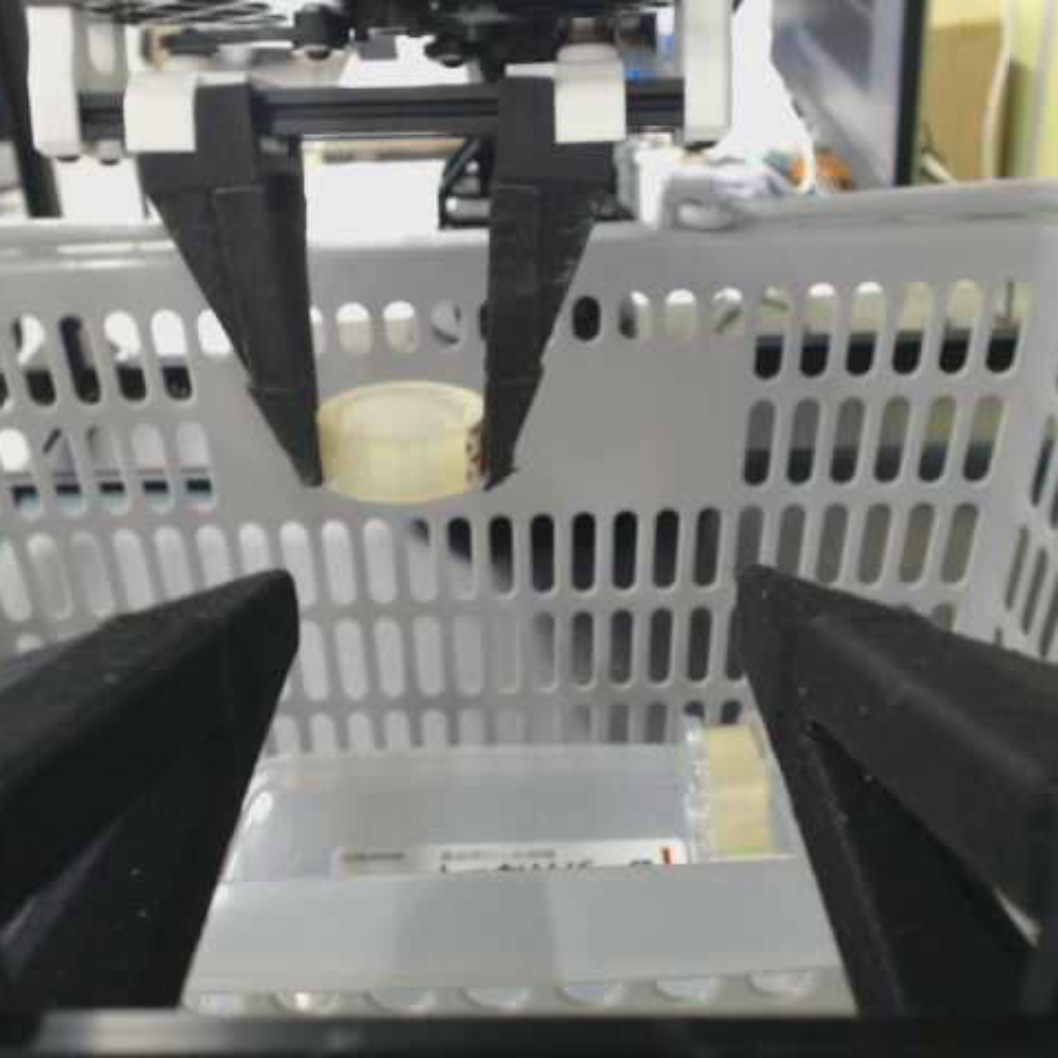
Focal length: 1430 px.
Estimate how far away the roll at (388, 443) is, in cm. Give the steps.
True span ≈ 3.2 cm
Endpoints: (320, 443), (481, 443)
Span in the image = 481 - 320 = 161 px
Depth = focal length * true span / span in the image = 1430 * 3.2 / 161 = 28.4 cm
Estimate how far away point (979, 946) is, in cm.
11.8
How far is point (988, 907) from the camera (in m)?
0.120
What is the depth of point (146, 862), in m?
0.126
